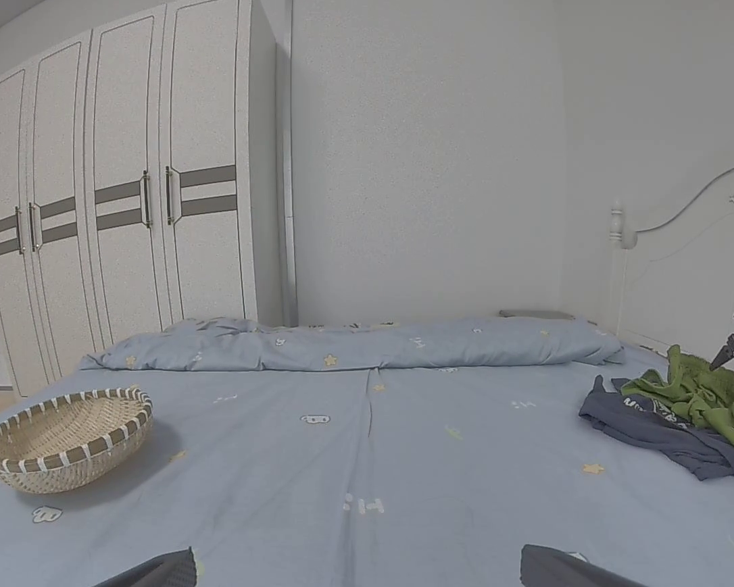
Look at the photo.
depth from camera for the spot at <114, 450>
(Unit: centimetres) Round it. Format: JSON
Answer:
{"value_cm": 35}
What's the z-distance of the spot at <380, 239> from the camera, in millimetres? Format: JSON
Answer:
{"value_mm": 1918}
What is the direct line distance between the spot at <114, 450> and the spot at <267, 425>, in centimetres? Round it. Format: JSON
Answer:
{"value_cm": 26}
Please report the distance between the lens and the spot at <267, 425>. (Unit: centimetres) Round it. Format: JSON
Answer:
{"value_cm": 55}
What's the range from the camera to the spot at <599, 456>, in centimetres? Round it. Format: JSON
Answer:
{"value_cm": 44}
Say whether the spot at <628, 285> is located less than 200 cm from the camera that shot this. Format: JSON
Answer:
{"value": true}
